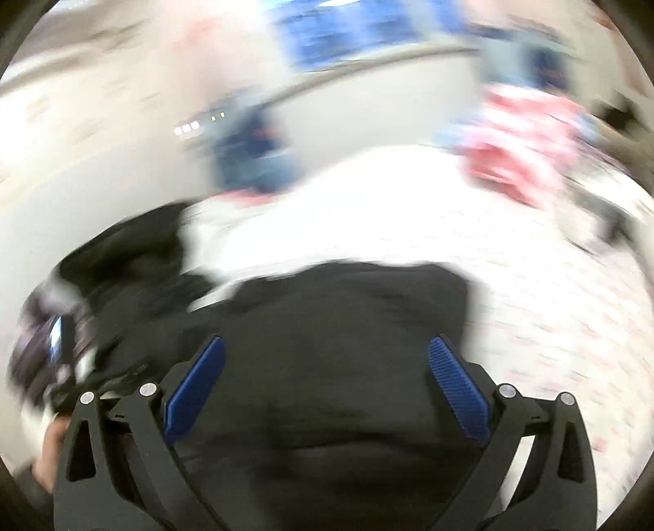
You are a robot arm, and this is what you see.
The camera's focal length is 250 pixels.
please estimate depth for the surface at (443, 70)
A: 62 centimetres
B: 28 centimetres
A
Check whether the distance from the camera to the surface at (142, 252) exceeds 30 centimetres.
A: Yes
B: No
A
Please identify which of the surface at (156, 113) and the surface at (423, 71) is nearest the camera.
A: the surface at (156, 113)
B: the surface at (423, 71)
B
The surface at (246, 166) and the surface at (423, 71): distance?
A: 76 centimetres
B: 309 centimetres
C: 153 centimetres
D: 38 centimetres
A
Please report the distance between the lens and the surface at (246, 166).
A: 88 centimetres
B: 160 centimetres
A
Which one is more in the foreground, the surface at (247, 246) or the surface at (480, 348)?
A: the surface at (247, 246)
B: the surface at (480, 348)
B
